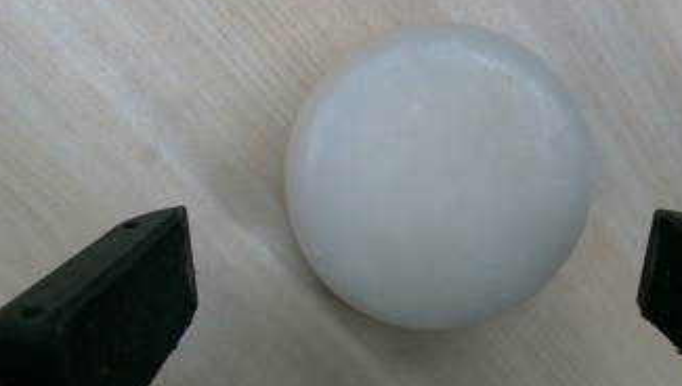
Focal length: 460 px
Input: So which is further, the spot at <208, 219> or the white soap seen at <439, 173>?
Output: The spot at <208, 219>
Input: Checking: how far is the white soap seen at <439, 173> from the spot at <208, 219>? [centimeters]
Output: 6.9 cm
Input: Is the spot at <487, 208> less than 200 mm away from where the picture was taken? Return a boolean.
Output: True
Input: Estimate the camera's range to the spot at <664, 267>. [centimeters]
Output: 7.7 cm
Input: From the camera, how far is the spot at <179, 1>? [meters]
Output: 0.117 m
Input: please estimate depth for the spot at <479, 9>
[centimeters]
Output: 11.7 cm
